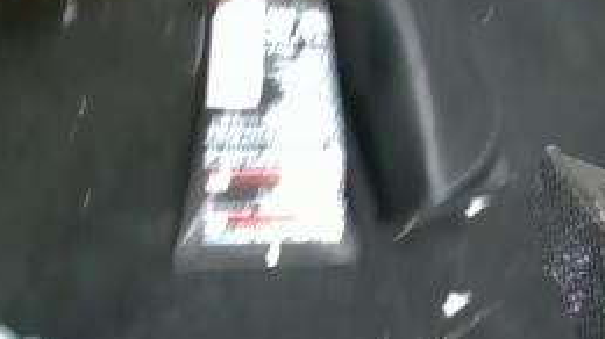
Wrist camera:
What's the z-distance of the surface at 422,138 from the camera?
31.2 centimeters
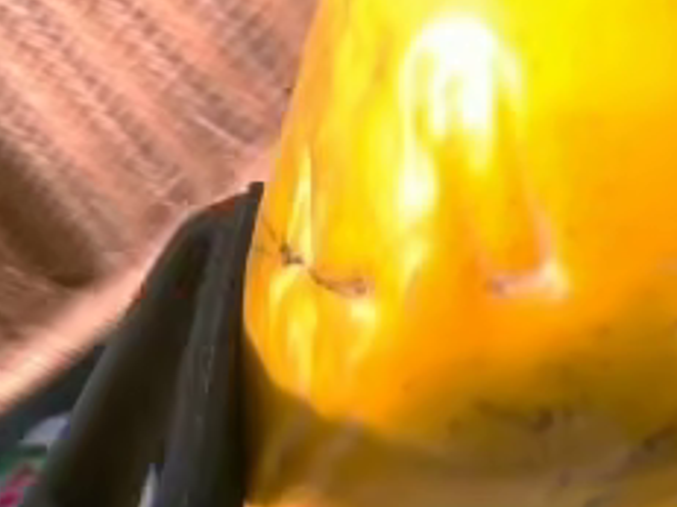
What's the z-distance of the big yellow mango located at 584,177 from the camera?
7.6 centimeters
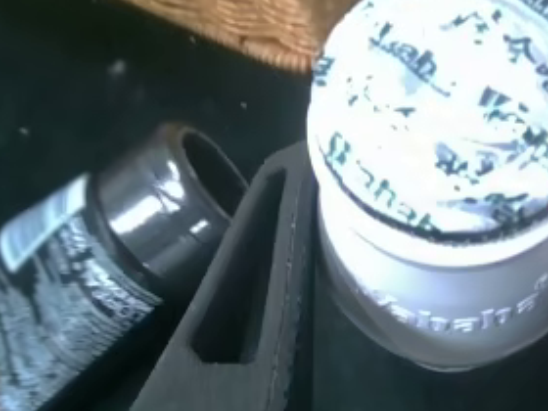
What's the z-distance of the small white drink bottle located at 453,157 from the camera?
7.8 centimeters
